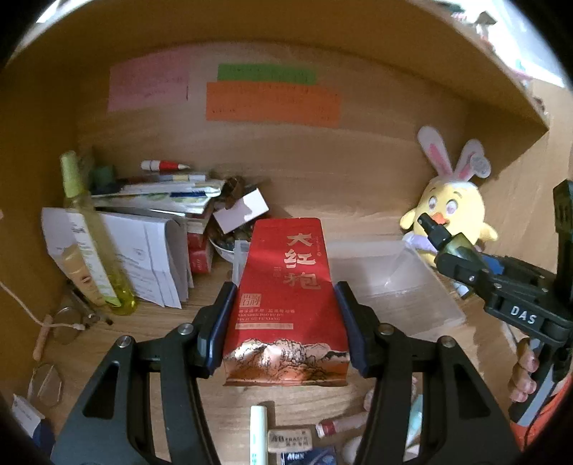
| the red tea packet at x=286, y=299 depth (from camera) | 10 cm |
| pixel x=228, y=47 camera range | 23 cm |
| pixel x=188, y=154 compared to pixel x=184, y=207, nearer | Pixel x=184, y=207 |
